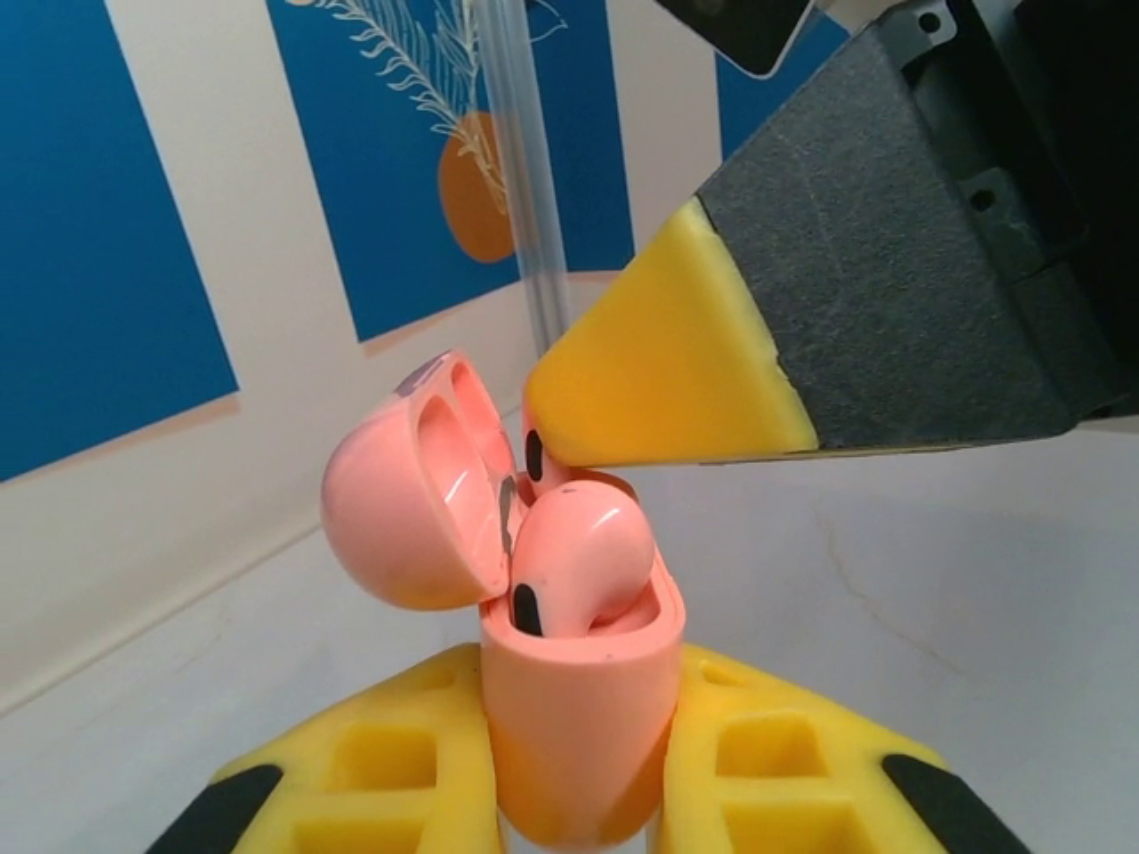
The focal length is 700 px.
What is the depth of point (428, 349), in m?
0.73
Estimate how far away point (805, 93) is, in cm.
8.3
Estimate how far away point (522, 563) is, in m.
0.07
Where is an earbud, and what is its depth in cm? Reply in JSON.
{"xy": [582, 547], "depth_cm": 6.8}
